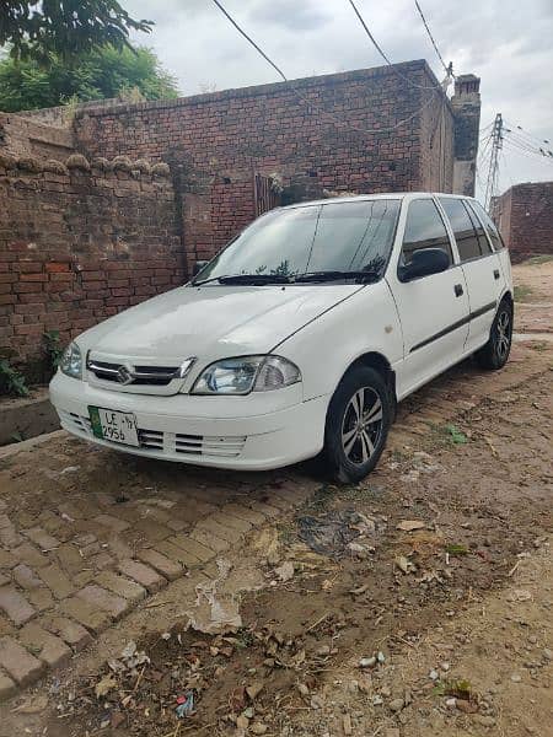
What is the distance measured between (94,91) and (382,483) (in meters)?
16.9

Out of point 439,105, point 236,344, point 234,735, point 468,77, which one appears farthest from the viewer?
point 468,77

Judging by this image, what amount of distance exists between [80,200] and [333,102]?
6117 millimetres

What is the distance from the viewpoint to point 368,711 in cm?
170

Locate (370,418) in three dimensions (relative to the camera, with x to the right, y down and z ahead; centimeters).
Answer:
(57, 30, 321)

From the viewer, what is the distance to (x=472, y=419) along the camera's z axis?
4.19m

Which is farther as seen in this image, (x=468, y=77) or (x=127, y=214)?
(x=468, y=77)

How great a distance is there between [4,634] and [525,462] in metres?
3.02

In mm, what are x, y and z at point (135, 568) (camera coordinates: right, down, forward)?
(-647, 919, 2436)

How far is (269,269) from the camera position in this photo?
3.66 metres

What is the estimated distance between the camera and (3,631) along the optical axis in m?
2.09

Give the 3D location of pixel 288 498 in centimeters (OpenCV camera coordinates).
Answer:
(7, 73, 299)

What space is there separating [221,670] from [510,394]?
3741 millimetres

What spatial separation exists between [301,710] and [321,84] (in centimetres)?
990

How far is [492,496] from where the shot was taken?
300 centimetres

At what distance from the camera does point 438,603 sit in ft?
7.10

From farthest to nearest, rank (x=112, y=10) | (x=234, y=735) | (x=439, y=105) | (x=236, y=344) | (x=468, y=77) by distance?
(x=468, y=77)
(x=439, y=105)
(x=112, y=10)
(x=236, y=344)
(x=234, y=735)

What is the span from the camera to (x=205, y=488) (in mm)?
3121

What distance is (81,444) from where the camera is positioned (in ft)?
12.8

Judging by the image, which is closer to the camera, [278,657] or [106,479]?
[278,657]

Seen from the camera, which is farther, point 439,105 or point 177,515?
point 439,105

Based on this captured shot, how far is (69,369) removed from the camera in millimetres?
3254

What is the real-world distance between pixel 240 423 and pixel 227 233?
15.9ft
